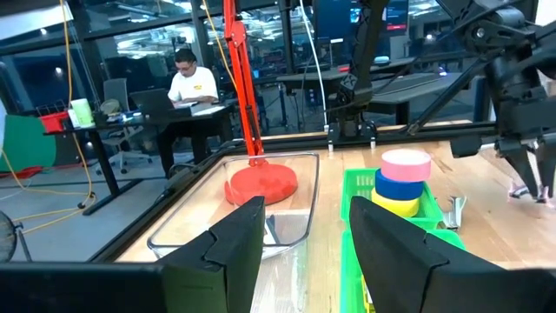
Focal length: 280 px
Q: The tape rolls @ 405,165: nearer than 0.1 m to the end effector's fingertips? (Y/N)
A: N.
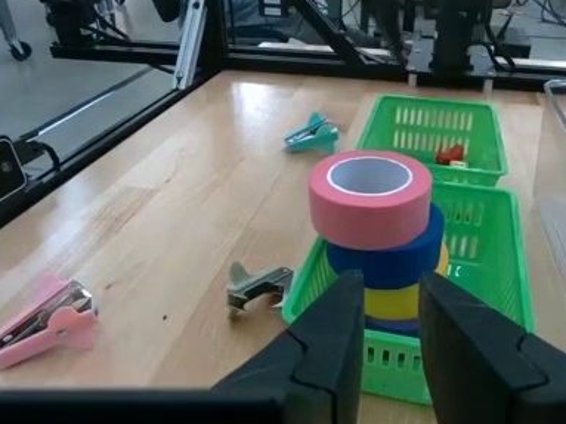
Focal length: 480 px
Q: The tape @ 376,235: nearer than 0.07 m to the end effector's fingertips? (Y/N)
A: N.
